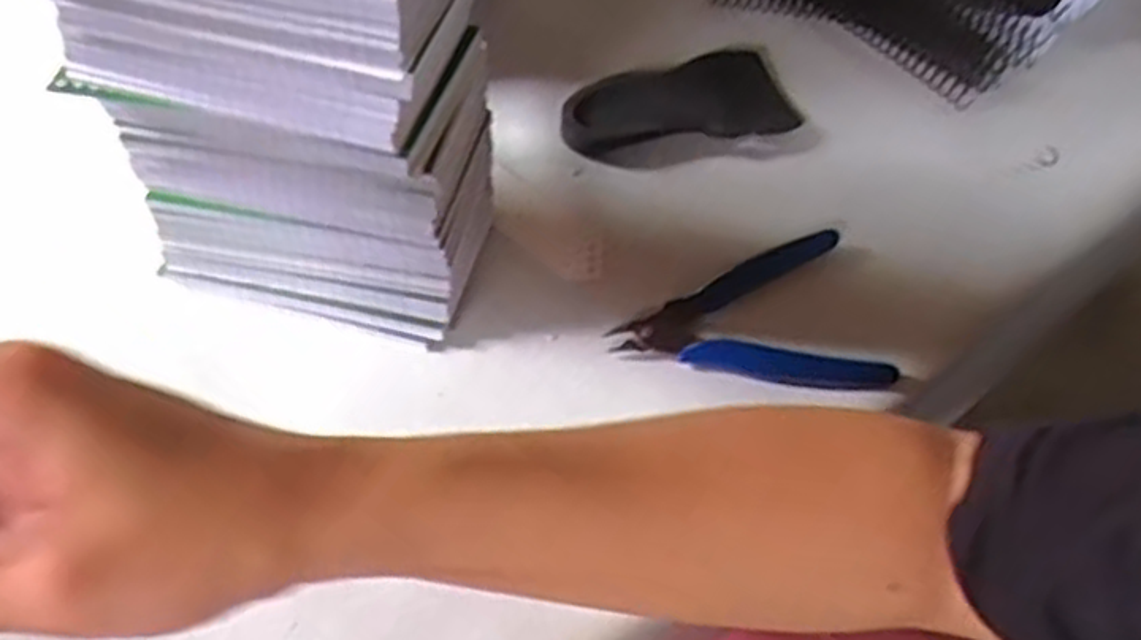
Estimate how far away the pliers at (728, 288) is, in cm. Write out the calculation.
Edge pixels: (607, 332), (899, 379)
True size across the view ≈ 13.1 cm
Apparent size = √((899 - 607)² + (379 - 332)²) = 296 px
Focal length ≈ 1030 px
Depth = focal length · true size / apparent size = 1030 · 13.1 / 296 = 45.6 cm
